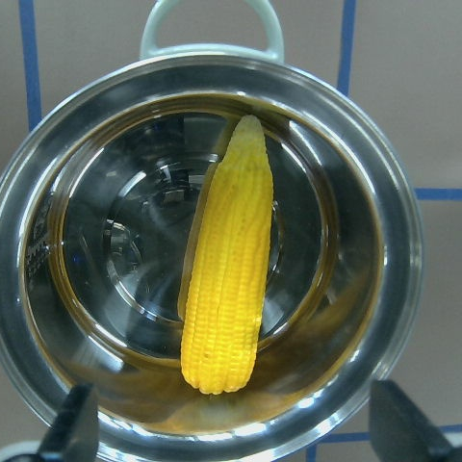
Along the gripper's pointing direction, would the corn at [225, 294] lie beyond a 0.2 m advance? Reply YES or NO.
NO
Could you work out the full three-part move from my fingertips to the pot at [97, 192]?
left by 0.080 m, then up by 0.069 m, then forward by 0.154 m
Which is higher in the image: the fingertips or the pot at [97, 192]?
the pot at [97, 192]
